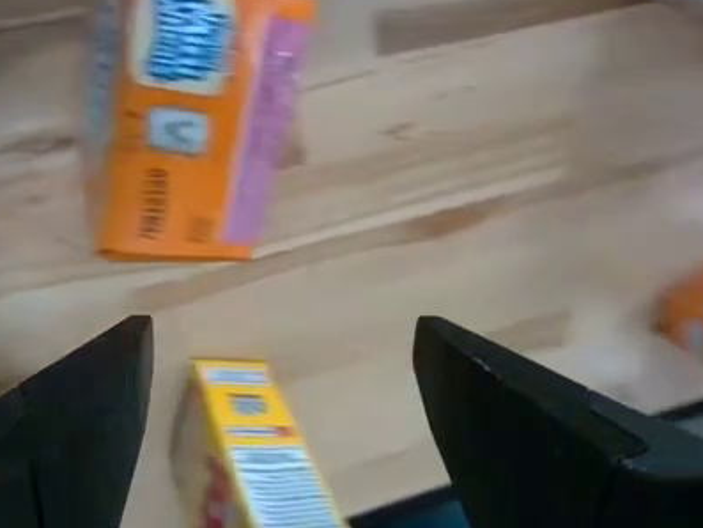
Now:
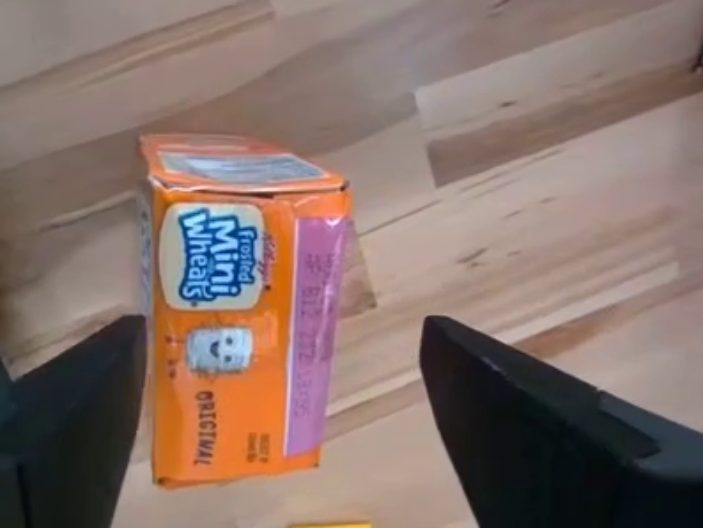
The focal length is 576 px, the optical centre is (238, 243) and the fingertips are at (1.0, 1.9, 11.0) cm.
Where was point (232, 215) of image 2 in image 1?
out of view
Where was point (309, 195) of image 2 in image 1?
out of view
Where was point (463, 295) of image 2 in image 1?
[381, 164]
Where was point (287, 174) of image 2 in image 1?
out of view
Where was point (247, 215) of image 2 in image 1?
[220, 1]
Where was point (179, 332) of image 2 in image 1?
[140, 107]
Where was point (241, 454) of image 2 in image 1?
[184, 234]
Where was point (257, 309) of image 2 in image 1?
[217, 98]
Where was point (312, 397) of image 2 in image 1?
[253, 194]
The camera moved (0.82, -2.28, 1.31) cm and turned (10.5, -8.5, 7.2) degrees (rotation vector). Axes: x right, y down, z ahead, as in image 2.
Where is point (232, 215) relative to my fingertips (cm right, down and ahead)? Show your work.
In image 1: out of view, so can't triangulate
Depth by eye ≈ 11.5 cm
Right of the camera = (x − centre x) × depth ÷ focal length = (232 − 238) × 11.5 ÷ 576 = -0.1 cm
Down from the camera = (y − centre y) × depth ÷ focal length = (215 − 243) × 11.5 ÷ 576 = -0.6 cm
Offset = (right, down, depth) − fingertips = (-0.1, -0.6, 11.5) − (1.0, 1.9, 11.0) = (-1.1, -2.5, 0.5) cm
If I closed now, would that point be between the fingertips? no
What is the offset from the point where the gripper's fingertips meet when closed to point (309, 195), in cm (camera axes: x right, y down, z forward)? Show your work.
In image 1: out of view, so can't triangulate
Depth by eye ≈ 11.8 cm
Right of the camera = (x − centre x) × depth ÷ focal length = (309 − 238) × 11.8 ÷ 576 = 1.5 cm
Down from the camera = (y − centre y) × depth ÷ focal length = (195 − 243) × 11.8 ÷ 576 = -1.0 cm
Offset = (right, down, depth) − fingertips = (1.5, -1.0, 11.8) − (1.0, 1.9, 11.0) = (0.5, -2.9, 0.8) cm
If I closed now, would that point be between the fingertips? no
